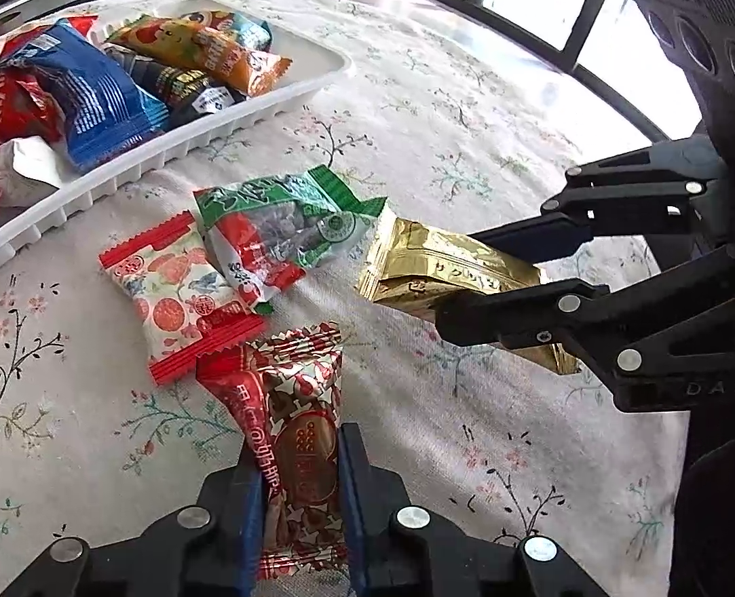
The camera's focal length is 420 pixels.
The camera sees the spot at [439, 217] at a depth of 220 millimeters.
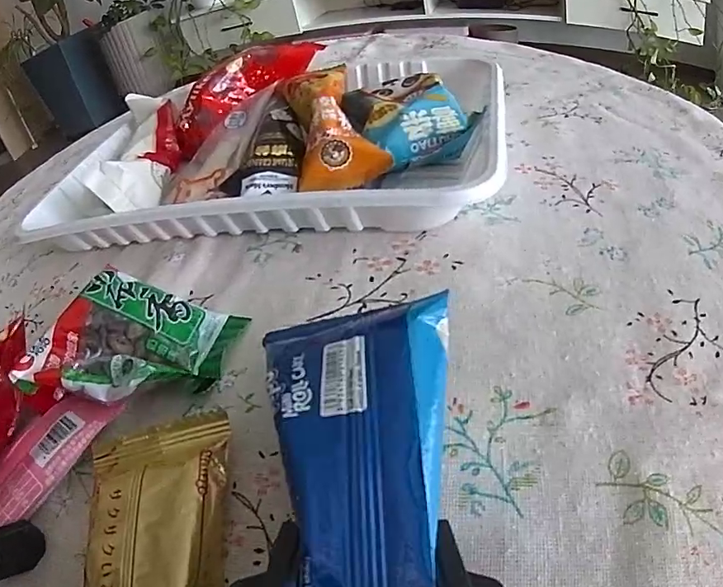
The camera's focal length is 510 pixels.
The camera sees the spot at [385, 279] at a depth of 200 millimeters.
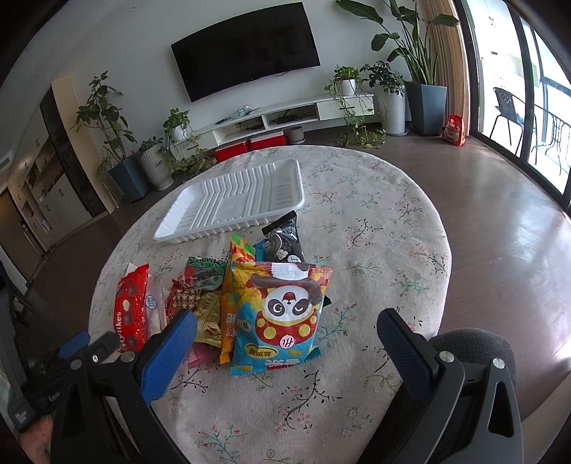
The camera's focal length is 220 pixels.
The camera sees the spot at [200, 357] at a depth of 189 millimeters.
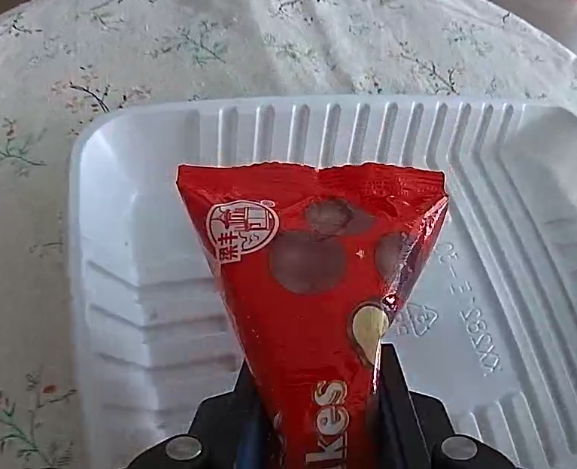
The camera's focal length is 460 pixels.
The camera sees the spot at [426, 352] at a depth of 193 millimeters.
